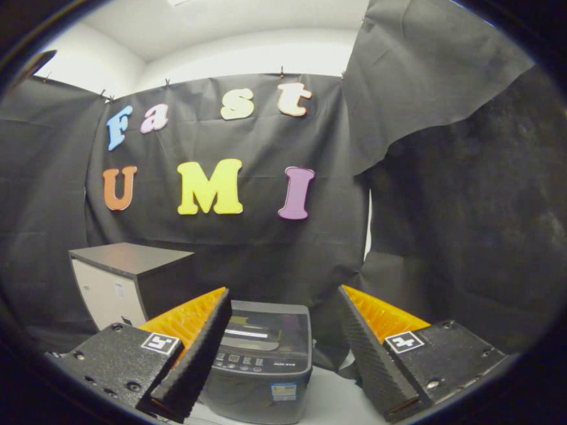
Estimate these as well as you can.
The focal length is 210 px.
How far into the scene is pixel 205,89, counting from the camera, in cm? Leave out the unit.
97
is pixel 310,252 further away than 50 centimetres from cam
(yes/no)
yes
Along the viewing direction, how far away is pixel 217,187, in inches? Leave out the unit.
40
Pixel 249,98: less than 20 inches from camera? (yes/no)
no
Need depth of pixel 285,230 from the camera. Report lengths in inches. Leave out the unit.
42
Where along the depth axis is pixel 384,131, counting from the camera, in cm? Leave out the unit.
54
